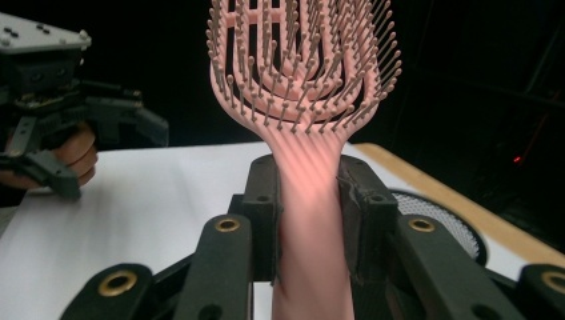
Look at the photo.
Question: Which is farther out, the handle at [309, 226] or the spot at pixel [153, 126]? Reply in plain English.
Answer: In this photo, of the handle at [309, 226] and the spot at pixel [153, 126], the more distant one is the spot at pixel [153, 126].

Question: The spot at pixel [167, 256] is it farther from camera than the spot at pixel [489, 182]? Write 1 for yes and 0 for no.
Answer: 0

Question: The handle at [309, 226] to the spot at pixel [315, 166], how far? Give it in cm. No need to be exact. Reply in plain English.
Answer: In the real scene, the handle at [309, 226] and the spot at pixel [315, 166] are separated by 2 centimetres, point to point.

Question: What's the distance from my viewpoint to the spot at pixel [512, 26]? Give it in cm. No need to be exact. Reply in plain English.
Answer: From where the picture was taken, the spot at pixel [512, 26] is about 119 centimetres away.

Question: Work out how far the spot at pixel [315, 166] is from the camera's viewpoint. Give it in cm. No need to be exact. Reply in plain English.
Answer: From the lens, the spot at pixel [315, 166] is about 9 centimetres away.

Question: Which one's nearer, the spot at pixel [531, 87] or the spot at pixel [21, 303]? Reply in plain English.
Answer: Of the spot at pixel [531, 87] and the spot at pixel [21, 303], the lower depth value goes to the spot at pixel [21, 303].

